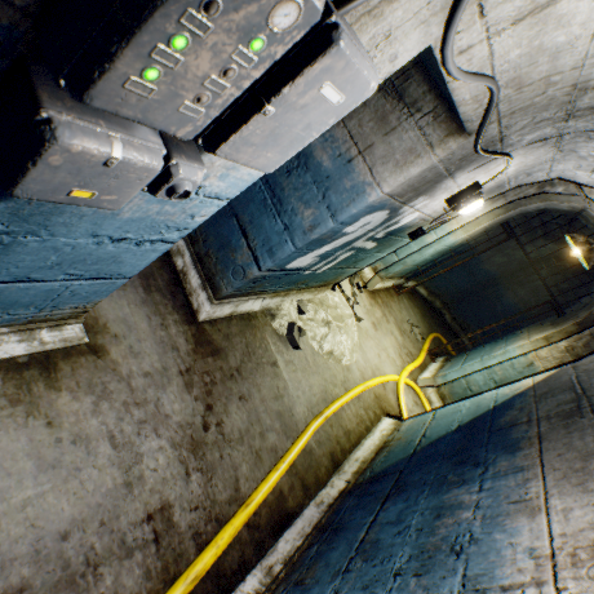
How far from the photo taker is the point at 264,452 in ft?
9.86

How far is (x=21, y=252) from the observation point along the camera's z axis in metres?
1.27

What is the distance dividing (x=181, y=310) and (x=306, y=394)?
147 cm

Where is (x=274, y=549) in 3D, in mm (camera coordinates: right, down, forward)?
(-146, 1543, 2620)

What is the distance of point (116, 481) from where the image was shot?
206 cm

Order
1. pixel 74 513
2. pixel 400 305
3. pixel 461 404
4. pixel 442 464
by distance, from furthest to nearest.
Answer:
pixel 400 305
pixel 461 404
pixel 442 464
pixel 74 513

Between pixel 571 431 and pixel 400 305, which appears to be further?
pixel 400 305

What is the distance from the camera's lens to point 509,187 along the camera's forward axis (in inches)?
156

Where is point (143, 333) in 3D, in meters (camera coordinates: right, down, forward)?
(-0.98, 0.23, 2.60)

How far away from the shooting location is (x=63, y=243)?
1.34 meters

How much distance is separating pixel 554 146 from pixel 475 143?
1.08 m

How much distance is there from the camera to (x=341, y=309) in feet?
16.3

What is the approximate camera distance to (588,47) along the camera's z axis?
1.52m

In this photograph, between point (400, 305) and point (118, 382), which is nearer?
point (118, 382)

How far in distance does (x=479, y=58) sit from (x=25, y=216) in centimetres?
154

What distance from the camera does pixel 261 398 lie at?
3255mm

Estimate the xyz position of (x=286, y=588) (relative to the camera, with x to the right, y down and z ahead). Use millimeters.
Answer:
(-64, 1539, 2279)

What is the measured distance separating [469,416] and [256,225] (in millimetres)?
2532

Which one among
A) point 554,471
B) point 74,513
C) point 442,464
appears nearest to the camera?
point 74,513

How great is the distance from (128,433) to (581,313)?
6080 mm

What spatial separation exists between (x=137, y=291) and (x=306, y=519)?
1.94m

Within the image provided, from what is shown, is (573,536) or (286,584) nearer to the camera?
(573,536)

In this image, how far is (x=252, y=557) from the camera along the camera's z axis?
2526 millimetres
